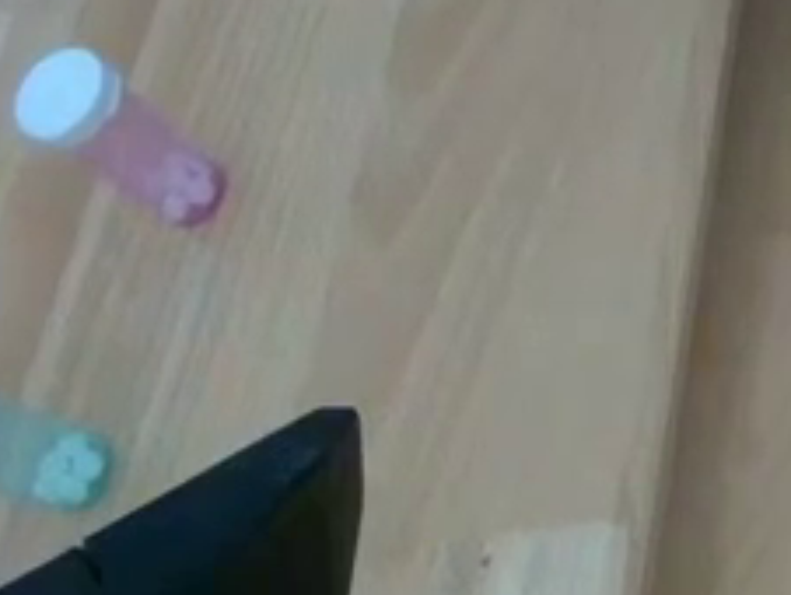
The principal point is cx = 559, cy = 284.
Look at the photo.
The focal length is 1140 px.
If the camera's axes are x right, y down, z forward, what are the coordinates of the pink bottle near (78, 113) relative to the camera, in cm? (-12.3, -4.4, 29.0)
